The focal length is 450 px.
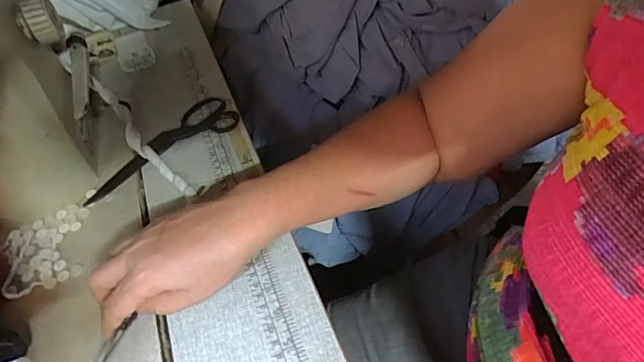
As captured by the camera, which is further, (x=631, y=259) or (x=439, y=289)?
(x=439, y=289)

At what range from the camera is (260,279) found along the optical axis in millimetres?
357

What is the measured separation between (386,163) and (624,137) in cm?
17.1

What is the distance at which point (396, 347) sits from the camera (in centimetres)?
47.2

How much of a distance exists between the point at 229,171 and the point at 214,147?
39mm

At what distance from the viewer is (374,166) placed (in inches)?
14.41

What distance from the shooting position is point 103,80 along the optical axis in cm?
55.9

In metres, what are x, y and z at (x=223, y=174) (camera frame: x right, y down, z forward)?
(-0.095, -0.006, 0.439)

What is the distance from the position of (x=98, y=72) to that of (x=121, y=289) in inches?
14.81

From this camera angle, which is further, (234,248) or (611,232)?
(234,248)

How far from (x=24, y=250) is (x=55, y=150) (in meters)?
0.092

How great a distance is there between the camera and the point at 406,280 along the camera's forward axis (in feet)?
1.703

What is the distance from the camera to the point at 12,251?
40.2cm

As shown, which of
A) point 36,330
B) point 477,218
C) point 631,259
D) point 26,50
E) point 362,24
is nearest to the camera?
point 631,259

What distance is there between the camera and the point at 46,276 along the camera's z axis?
1.248 ft

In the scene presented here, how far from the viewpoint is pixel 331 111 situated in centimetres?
60.2

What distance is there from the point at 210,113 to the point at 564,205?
0.364 m

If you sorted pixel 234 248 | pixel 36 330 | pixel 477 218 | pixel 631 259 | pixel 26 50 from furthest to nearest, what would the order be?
1. pixel 477 218
2. pixel 26 50
3. pixel 36 330
4. pixel 234 248
5. pixel 631 259

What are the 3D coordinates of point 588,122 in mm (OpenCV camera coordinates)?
(151, -33, 258)

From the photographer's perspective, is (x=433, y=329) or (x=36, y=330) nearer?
(x=36, y=330)

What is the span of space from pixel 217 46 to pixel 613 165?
0.602 meters

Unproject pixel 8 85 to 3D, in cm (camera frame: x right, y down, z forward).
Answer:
(-24.2, -7.3, 34.9)

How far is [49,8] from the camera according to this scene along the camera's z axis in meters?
0.402
